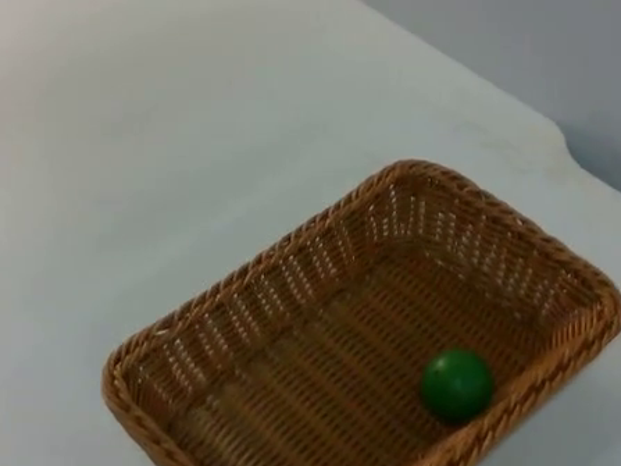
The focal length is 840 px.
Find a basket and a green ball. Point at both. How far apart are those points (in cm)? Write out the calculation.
Basket: pixel (267, 395), depth ≈ 54.9 cm
Green ball: pixel (459, 381), depth ≈ 50.8 cm
Offset across the image ≈ 11.6 cm
Depth offset = 54.9 − 50.8 = 4.1 cm
Total distance = √(offset across the image² + depth offset²) = √(11.6² + 4.1²) = 12.3 cm
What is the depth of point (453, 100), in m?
0.753
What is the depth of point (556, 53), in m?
0.701
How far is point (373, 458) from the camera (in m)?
0.522
